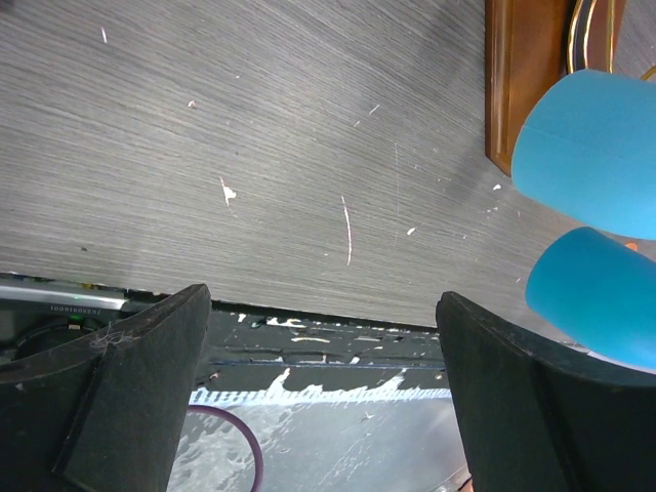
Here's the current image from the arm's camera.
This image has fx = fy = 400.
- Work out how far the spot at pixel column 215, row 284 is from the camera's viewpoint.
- The spot at pixel column 215, row 284 sits about 33.8 centimeters away.
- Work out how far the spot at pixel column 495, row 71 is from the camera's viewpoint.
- The spot at pixel column 495, row 71 sits about 32.4 centimeters away.
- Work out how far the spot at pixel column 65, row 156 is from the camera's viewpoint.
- The spot at pixel column 65, row 156 sits about 23.9 centimeters away.
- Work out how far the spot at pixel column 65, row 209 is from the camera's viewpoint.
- The spot at pixel column 65, row 209 sits about 25.6 centimeters away.
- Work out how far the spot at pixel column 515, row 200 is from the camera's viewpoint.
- The spot at pixel column 515, row 200 sits about 44.1 centimeters away.
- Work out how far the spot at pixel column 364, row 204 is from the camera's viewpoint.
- The spot at pixel column 364, row 204 sits about 35.6 centimeters away.
